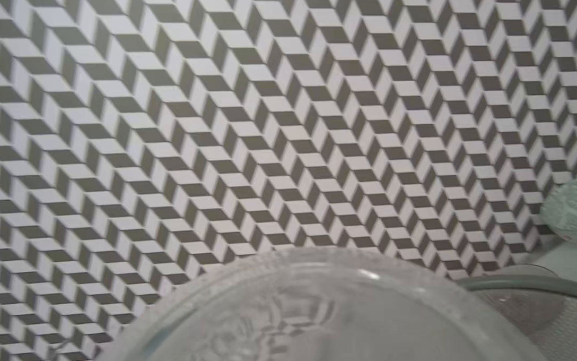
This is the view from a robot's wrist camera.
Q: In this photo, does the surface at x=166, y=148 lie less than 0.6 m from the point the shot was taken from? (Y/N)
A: Y
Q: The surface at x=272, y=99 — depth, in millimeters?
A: 420 mm
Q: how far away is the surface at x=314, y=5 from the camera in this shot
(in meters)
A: 0.398 m
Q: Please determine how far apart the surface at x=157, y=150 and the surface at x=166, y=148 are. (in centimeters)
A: 1.1 cm
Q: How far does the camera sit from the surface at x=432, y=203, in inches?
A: 18.0 in
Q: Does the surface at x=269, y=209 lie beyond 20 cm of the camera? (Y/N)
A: Y
